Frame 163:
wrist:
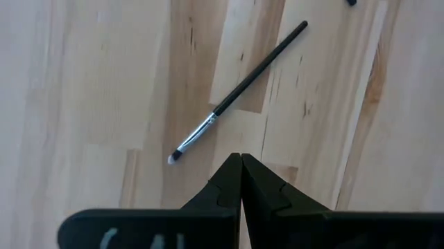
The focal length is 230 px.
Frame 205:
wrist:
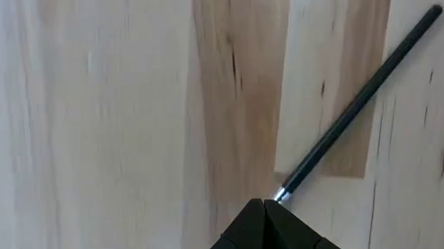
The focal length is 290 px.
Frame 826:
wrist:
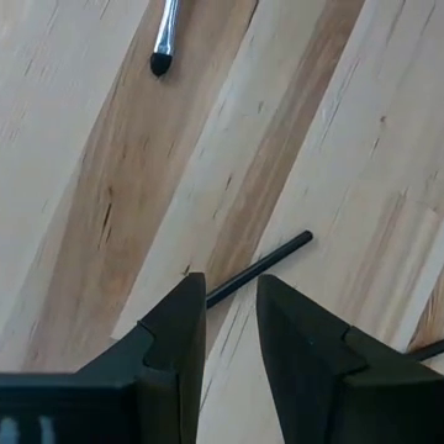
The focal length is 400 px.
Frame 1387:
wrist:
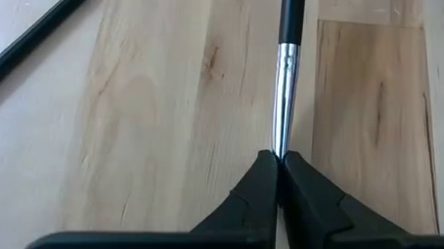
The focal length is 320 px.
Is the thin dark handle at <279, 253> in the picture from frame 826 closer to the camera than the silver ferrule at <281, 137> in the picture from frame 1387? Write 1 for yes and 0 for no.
0
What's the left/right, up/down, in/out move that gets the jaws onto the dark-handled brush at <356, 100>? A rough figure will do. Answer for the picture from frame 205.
Right: 4 cm / up: 4 cm / forward: 4 cm
